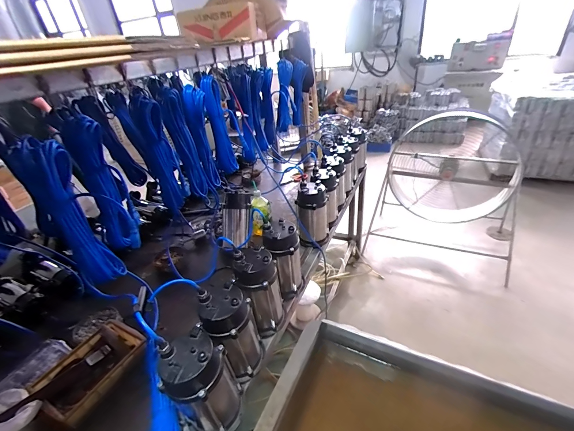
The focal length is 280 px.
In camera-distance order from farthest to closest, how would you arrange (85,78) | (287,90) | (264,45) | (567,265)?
(567,265) → (287,90) → (264,45) → (85,78)

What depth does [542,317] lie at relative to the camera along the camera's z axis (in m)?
1.618

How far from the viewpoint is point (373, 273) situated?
6.580ft

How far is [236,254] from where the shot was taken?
798mm

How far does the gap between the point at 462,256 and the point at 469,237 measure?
34.4 centimetres

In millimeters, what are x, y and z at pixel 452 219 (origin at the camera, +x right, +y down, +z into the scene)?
(1219, 28, 2070)

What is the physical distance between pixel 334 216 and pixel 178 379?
3.058 ft

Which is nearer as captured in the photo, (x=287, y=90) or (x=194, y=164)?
(x=194, y=164)

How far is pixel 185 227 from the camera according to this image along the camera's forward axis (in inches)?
54.29

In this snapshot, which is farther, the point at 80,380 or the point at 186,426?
the point at 80,380

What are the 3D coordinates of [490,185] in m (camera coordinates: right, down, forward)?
(1.391, -0.207, 1.920)

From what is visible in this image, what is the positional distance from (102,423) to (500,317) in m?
1.999

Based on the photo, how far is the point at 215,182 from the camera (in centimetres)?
104.6

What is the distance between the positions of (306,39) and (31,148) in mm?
1417

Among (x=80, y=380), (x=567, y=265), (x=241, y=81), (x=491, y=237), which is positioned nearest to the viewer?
(x=80, y=380)

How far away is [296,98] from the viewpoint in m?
1.571

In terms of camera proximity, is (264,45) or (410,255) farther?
(410,255)

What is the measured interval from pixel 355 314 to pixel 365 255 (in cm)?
50.9

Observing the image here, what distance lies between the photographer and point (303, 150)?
1839 millimetres

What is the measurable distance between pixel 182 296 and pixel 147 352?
26.1 cm

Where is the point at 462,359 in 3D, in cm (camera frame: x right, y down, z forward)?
(100.2, 82.0, 159.8)

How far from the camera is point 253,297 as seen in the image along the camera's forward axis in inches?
31.24

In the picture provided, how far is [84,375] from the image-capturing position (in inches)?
29.85
